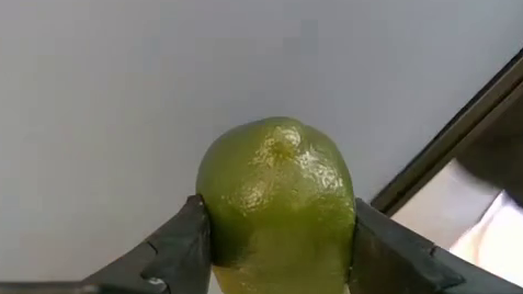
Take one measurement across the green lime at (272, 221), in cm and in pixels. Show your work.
Actual size: about 3.7 cm
Endpoints: (211, 235), (353, 205)
Size in pixels = sqrt((353 - 211)^2 + (235 - 205)^2) = 145 px
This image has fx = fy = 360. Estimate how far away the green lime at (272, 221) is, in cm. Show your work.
Distance = focal length * actual size / size in pixels = 360 * 3.7 / 145 = 9.2 cm
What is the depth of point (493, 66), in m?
0.168
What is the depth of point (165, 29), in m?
0.128
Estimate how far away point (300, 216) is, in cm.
8.4
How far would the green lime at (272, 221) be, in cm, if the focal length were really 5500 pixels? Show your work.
Distance = focal length * actual size / size in pixels = 5500 * 3.7 / 145 = 140.3 cm
